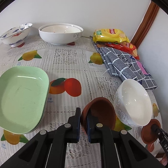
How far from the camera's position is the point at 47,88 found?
131 millimetres

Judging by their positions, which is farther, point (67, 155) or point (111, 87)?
point (111, 87)

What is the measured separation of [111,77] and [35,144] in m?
0.254

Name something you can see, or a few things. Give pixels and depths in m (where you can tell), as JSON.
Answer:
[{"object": "large white bowl", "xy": [60, 34], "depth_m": 0.221}, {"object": "small brown dish", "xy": [99, 113], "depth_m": 0.130}, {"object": "blue-patterned footed bowl", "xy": [16, 34]}, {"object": "folded grey checked towel", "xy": [126, 64]}, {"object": "yellow snack bag", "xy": [110, 35], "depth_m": 0.321}]

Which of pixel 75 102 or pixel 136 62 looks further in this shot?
pixel 136 62

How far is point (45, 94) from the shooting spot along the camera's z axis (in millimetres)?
142

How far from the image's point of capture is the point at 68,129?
0.224 feet

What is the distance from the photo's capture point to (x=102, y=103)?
4.97 inches

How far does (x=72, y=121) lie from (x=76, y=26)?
414 millimetres

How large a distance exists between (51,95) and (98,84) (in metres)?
0.125

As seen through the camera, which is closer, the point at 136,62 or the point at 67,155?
the point at 67,155

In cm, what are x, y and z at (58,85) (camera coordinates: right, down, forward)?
(-6.2, 0.2, 18.6)

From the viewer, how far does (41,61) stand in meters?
0.216

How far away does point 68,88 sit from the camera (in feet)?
0.616

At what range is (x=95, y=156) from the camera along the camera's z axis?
0.110 metres

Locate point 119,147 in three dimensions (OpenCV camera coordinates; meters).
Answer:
(0.034, 0.059, 0.052)

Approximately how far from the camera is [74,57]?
262 mm

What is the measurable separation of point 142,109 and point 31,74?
0.301m
